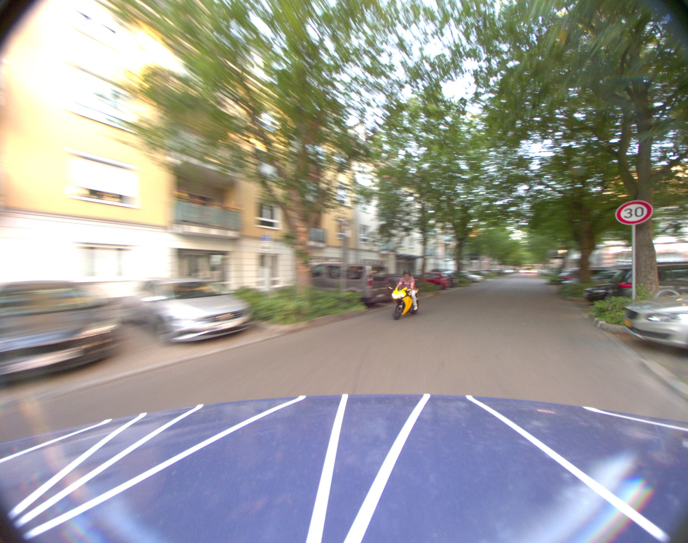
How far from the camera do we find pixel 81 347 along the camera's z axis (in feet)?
13.0

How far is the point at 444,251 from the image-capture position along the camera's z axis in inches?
1656

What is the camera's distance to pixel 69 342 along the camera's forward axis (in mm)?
3841

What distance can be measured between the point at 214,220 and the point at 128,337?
5724 mm

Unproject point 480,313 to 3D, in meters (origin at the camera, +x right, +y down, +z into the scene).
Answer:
(5.41, 1.57, 9.68)

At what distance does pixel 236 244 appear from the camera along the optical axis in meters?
12.2

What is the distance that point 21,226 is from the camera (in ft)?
23.3

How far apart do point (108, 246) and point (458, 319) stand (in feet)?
41.7

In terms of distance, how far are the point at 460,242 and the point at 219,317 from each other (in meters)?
24.6

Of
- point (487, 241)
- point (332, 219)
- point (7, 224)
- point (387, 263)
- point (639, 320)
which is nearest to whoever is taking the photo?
point (639, 320)

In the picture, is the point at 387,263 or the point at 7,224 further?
the point at 387,263

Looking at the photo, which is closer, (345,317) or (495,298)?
(345,317)

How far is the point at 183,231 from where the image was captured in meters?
9.62

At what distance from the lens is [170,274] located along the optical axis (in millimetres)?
10019

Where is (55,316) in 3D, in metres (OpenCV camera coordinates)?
(-5.46, 0.79, 4.55)

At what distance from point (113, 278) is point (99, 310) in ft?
17.0

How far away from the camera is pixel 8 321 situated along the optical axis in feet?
15.4

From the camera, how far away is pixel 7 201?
6930mm

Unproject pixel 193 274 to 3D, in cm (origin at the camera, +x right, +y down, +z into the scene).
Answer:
(-843, 2, 1338)

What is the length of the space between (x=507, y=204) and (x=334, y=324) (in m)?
13.7

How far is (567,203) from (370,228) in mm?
13595

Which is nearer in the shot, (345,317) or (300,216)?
(300,216)

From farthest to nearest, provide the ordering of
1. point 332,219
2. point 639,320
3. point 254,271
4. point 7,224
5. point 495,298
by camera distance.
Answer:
point 332,219
point 495,298
point 254,271
point 7,224
point 639,320
